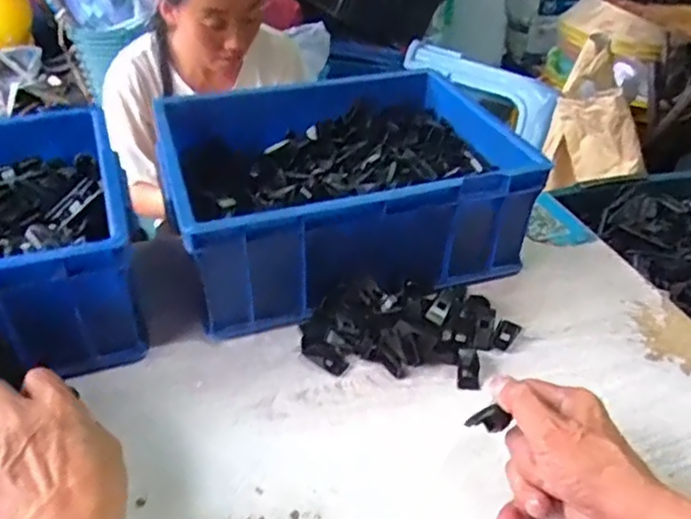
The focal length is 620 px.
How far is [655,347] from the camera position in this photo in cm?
56.0

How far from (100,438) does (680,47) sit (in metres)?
2.039

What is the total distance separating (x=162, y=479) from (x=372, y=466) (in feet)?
0.504

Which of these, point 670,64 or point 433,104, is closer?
point 433,104

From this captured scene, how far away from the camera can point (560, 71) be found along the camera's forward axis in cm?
240.5

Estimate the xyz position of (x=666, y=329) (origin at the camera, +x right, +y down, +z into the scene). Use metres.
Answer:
(0.298, 0.065, 0.576)

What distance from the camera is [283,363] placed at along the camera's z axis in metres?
0.547

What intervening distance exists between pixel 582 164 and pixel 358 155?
1093 mm

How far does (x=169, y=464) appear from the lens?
0.458 meters

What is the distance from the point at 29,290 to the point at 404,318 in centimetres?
30.7

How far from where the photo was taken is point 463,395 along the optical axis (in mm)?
518

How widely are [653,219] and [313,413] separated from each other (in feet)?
1.985

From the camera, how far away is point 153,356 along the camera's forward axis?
0.543 metres

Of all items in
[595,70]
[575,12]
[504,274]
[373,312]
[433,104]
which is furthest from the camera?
[575,12]

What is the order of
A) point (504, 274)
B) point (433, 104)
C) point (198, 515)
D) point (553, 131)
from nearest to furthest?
point (198, 515), point (504, 274), point (433, 104), point (553, 131)

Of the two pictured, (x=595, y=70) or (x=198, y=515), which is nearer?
(x=198, y=515)

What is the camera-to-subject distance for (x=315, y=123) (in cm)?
74.1

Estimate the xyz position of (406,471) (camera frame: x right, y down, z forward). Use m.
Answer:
(0.045, 0.158, 0.464)

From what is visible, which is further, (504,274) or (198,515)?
(504,274)

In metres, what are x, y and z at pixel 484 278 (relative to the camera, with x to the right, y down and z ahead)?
(0.141, 0.019, 0.628)

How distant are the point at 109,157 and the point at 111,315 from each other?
0.158 meters

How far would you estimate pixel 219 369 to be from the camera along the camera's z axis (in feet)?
1.773

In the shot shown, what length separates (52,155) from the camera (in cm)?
64.3
